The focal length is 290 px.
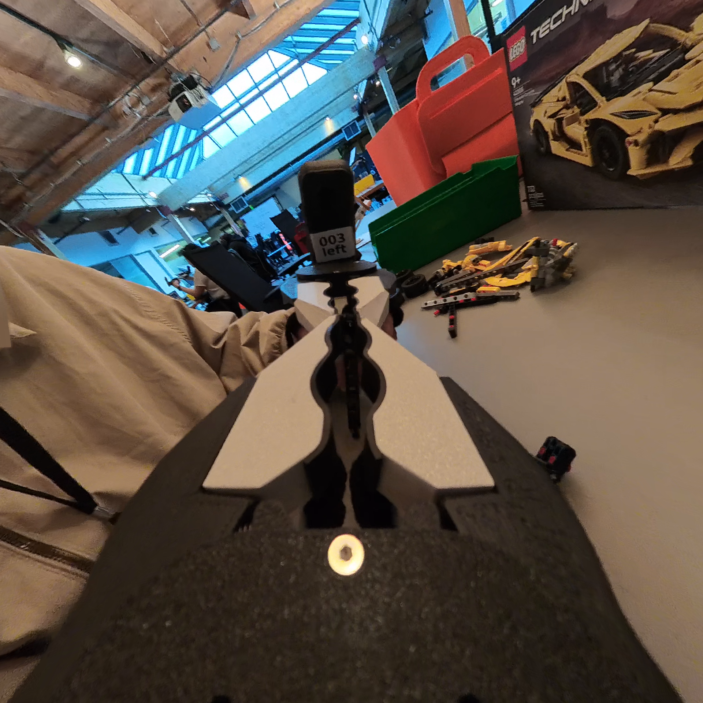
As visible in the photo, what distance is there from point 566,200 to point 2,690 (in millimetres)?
788

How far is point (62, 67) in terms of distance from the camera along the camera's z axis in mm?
3276

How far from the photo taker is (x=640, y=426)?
0.603ft

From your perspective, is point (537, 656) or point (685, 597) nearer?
point (537, 656)

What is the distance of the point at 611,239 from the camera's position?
1.179 feet

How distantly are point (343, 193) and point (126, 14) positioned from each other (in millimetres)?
5072

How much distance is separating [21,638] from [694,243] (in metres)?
0.643

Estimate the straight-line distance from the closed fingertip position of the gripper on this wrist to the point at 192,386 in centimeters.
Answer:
30.4

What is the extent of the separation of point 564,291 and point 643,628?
29.4cm

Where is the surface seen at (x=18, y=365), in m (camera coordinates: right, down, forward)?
(-0.306, 0.013, 0.271)

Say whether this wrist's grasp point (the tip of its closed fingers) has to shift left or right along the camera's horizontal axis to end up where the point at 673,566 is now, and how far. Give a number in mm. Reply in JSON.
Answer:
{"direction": "right", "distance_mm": 146}

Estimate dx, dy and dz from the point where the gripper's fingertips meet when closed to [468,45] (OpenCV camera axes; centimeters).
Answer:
(25.0, -63.8, 47.8)

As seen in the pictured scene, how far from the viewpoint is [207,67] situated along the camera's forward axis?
13.001ft

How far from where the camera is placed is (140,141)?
4.193m

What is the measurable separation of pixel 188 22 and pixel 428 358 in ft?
18.445

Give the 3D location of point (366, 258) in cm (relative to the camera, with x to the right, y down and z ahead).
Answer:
(4.7, -29.4, 93.1)

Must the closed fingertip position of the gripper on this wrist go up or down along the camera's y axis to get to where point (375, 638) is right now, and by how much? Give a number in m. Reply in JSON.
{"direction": "down", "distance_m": 0.055}

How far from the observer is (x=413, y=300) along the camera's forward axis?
0.502 m

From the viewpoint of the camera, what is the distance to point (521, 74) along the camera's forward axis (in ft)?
1.448

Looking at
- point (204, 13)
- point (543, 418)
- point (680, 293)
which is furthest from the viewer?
point (204, 13)

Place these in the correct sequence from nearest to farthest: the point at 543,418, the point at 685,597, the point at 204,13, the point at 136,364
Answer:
1. the point at 685,597
2. the point at 543,418
3. the point at 136,364
4. the point at 204,13

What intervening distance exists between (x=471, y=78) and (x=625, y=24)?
422 mm

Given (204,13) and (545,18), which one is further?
(204,13)

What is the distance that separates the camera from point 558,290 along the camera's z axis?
332 mm

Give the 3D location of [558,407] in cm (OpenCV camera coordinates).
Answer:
(15.5, 4.2, 22.0)

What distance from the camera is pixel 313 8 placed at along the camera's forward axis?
3817 mm

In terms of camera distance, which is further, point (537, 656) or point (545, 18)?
point (545, 18)
